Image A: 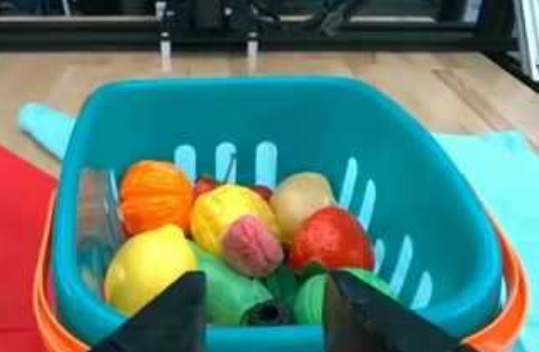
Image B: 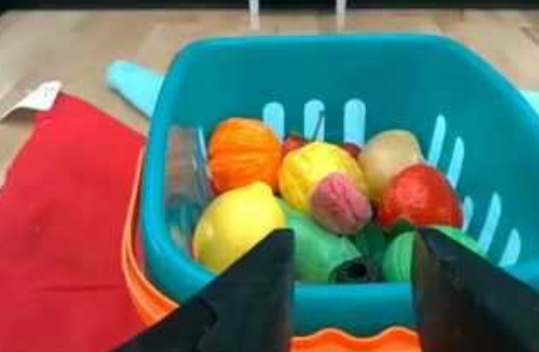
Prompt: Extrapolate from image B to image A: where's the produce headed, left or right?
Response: left

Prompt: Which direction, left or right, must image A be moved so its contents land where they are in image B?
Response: right

